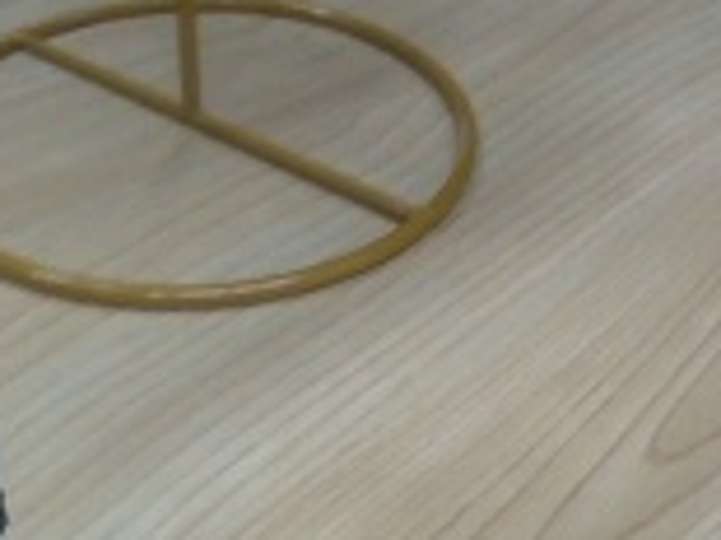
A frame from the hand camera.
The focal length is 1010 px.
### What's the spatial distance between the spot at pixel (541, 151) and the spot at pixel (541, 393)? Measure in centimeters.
Around 9.7 centimeters.

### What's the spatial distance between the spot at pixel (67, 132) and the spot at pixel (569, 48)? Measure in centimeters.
Around 16.6 centimeters.

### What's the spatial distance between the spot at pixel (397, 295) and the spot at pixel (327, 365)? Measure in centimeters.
Around 2.9 centimeters.

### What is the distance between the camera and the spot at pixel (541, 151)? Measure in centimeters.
Somewhere near 29.3 centimeters.

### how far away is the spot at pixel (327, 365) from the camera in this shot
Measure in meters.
0.221 meters, roughly.

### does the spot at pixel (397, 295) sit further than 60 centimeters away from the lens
No

